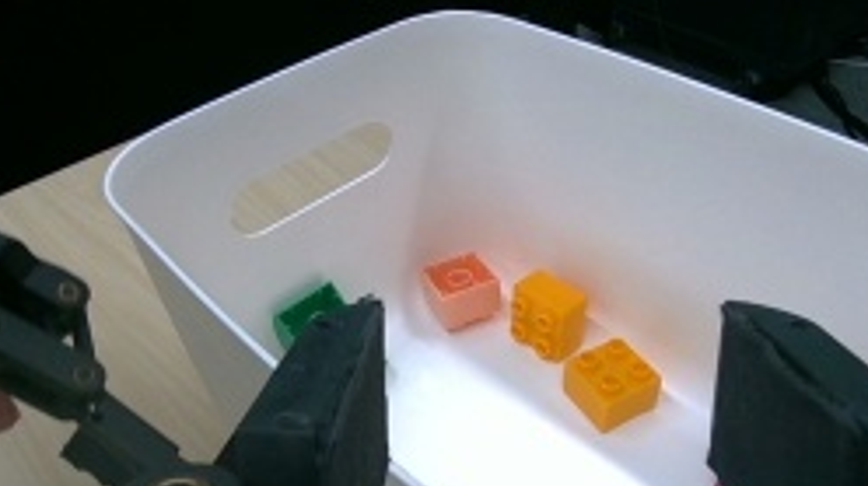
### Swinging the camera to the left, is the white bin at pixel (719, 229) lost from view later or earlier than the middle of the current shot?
earlier

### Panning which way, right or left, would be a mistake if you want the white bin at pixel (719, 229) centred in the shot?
left

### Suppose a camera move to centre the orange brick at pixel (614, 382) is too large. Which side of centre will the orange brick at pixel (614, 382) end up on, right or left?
left

